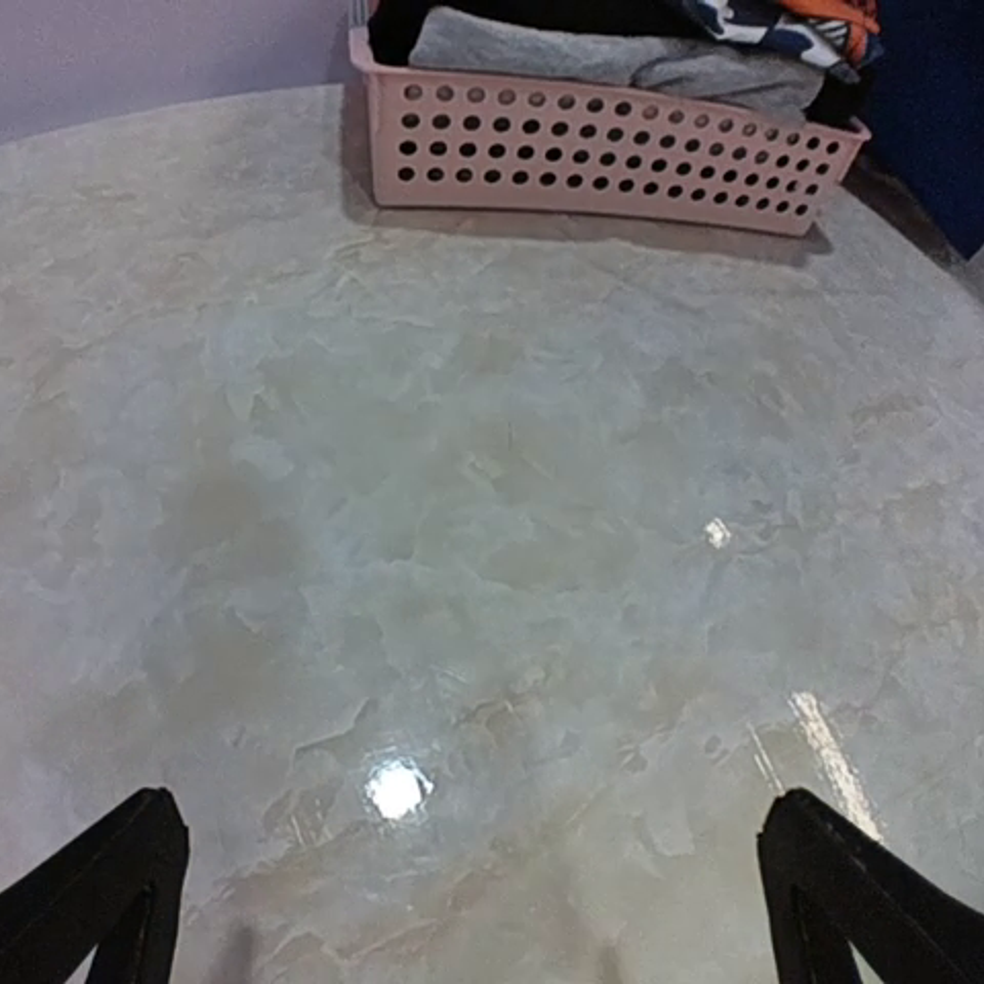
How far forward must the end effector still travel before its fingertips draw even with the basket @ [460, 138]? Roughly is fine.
29cm

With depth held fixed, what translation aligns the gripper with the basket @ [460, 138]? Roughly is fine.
Left by 1cm; up by 11cm

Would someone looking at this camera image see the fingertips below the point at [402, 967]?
No

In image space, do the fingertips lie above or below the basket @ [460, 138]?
Below

